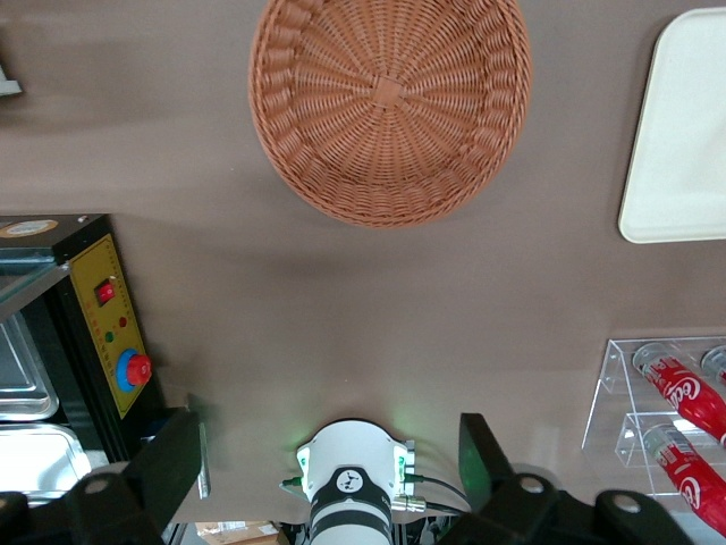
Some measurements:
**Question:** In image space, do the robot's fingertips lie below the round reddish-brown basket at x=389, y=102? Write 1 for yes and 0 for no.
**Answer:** 1

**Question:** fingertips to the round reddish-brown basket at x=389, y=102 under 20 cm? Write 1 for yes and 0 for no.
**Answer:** 0

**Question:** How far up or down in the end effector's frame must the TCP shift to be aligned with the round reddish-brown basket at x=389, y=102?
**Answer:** up: 19.3 cm

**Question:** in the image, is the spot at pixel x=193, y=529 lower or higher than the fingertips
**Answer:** lower

